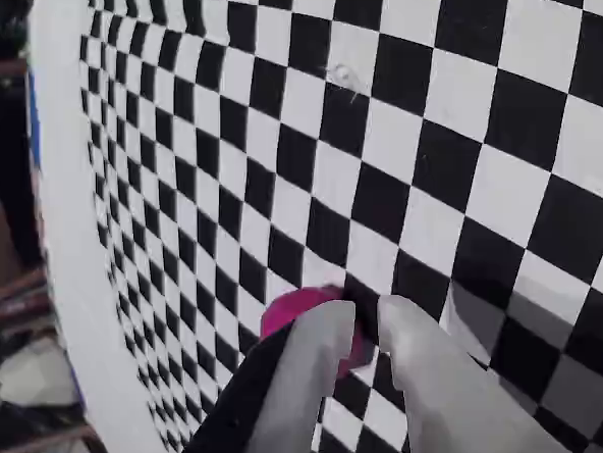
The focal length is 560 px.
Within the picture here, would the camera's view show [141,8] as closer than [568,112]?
No

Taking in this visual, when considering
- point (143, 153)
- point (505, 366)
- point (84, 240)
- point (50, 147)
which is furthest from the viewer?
point (50, 147)

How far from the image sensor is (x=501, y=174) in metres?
0.13

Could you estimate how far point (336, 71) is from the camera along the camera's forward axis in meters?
0.17

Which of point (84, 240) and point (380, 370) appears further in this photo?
point (84, 240)

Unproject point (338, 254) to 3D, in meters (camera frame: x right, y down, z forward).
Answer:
(0.012, 0.009, 0.188)

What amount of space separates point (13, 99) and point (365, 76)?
96.7 cm

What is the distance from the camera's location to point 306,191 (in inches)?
7.61

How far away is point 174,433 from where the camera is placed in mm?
399

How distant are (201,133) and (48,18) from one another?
0.31 meters

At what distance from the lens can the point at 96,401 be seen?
0.64 meters

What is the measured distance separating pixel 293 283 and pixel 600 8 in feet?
0.49

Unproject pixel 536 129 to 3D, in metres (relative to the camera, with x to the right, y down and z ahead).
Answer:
(0.055, -0.023, 0.120)

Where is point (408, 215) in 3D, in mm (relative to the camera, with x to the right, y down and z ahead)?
(31, -3, 159)

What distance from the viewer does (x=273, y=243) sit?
21.7cm

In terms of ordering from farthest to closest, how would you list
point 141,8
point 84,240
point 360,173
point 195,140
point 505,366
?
point 84,240 > point 141,8 > point 195,140 > point 360,173 > point 505,366

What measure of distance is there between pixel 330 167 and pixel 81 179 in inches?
11.96

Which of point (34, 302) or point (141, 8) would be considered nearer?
point (141, 8)

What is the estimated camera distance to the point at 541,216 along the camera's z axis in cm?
12.5

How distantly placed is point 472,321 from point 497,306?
0.01 meters

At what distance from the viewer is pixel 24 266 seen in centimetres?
76.6

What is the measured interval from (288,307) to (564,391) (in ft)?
0.29

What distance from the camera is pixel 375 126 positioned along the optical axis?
16.1 cm
